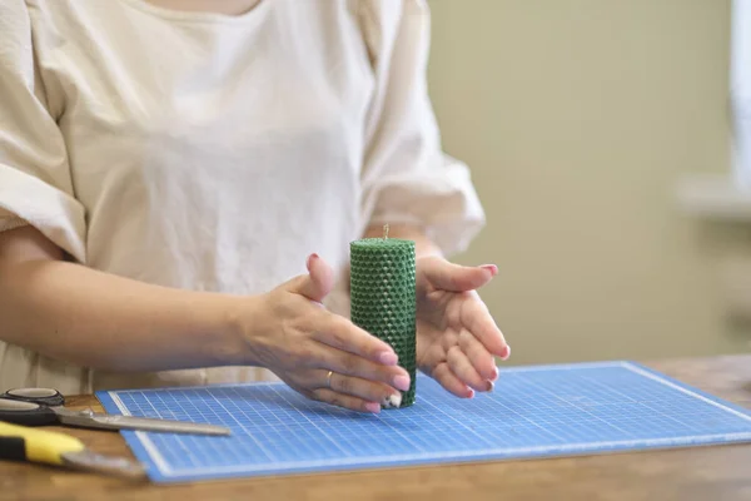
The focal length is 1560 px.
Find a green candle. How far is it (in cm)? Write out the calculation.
Location: (387, 297)
Edge pixels: (373, 238), (409, 405)
Size in the image = sqrt((409 - 373)^2 + (405 - 238)^2) = 171 px
Actual size: about 13.0 cm
Distance from the camera = focal length * actual size / size in the image = 1560 * 13.0 / 171 = 118.6 cm
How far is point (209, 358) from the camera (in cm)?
125.8
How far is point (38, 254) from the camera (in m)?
1.304
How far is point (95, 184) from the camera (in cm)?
133.2
